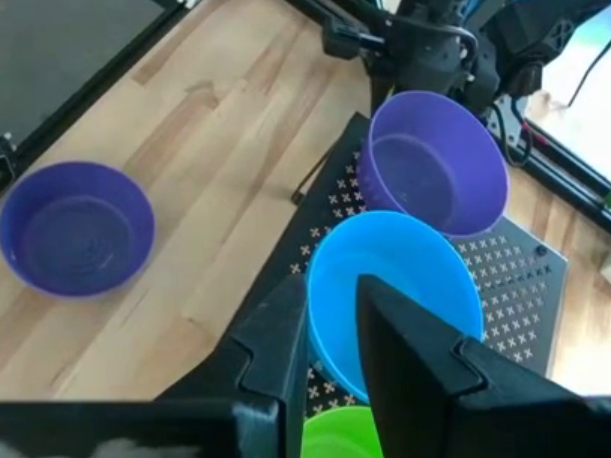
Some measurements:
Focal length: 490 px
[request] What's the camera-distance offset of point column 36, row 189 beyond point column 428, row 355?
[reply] approx. 13.1in
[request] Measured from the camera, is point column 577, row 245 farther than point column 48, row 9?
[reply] no
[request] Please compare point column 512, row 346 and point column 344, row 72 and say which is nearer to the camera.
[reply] point column 512, row 346
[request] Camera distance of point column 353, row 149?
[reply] approx. 15.3in
